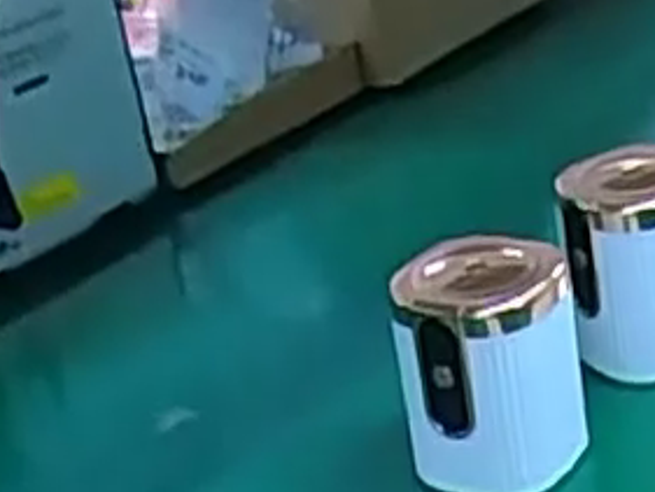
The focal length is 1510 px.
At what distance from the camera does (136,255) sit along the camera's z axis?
795 millimetres

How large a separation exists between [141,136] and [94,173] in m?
0.033

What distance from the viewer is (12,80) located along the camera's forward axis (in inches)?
28.40

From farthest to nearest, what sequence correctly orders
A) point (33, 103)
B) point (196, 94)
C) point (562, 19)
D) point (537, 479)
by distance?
point (562, 19)
point (196, 94)
point (33, 103)
point (537, 479)

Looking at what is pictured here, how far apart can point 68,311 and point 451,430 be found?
12.22 inches

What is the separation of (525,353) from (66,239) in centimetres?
33.2

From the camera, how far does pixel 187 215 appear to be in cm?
80.3

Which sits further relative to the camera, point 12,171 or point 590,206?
point 12,171

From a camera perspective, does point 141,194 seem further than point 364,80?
No

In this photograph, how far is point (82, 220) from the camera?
75.2 centimetres

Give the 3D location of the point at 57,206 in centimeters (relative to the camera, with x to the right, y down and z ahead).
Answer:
(-12.8, -1.9, 74.5)

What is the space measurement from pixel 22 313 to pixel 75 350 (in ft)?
0.099

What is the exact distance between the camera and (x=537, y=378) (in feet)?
1.598

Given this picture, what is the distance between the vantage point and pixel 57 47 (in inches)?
28.88

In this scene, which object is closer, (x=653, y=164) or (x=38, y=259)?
(x=653, y=164)

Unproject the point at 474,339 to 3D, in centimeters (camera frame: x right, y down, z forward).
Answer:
(4.6, 2.9, 47.0)

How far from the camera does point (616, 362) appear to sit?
1.781 feet

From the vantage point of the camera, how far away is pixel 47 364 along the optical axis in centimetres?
71.9

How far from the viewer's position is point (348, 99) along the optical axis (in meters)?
0.865

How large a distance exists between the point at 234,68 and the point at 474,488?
15.86 inches

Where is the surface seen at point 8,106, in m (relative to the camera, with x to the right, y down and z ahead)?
(-0.148, -0.065, 0.726)

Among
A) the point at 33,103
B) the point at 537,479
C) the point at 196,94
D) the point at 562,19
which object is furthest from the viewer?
the point at 562,19

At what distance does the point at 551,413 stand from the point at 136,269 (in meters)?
0.347
